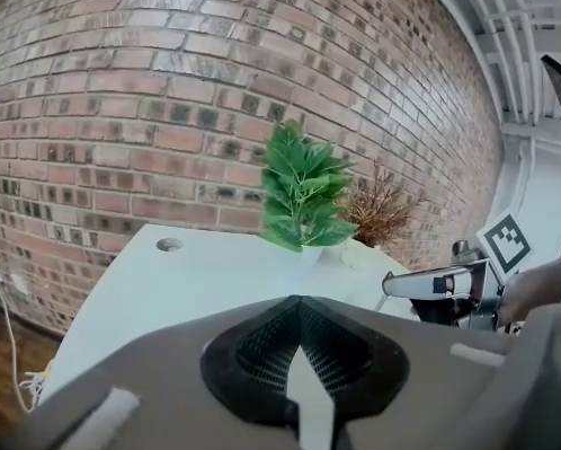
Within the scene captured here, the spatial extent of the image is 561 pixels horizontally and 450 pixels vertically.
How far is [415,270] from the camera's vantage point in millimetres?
1000

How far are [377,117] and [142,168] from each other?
726mm

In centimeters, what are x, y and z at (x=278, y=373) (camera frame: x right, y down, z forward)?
(-0.3, 8.3, 7.8)

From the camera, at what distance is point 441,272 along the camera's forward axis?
142 mm

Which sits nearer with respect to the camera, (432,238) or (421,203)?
(421,203)

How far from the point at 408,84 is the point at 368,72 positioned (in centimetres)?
23.0

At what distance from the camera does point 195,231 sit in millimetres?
439

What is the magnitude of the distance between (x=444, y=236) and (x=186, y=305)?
162.7 cm

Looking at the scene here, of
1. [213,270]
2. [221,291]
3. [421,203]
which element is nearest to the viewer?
[221,291]

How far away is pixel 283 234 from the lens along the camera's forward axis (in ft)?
0.866

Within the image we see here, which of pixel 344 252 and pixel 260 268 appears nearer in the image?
pixel 260 268

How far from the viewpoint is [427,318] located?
169 mm

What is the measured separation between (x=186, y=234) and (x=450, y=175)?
1.377 meters

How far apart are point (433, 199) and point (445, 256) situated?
92.2 centimetres

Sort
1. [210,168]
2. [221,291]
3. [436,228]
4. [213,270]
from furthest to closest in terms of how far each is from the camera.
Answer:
[436,228]
[210,168]
[213,270]
[221,291]

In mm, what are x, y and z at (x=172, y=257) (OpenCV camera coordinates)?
(-221, 68, 320)

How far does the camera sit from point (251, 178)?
442mm

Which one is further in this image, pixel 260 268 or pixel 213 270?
pixel 260 268

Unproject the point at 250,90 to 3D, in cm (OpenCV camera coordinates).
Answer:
(-8.0, -32.8, 34.9)

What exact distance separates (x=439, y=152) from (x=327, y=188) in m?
0.895

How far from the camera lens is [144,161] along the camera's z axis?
0.343m

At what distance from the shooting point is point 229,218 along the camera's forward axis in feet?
1.534

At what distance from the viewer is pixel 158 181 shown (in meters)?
0.372
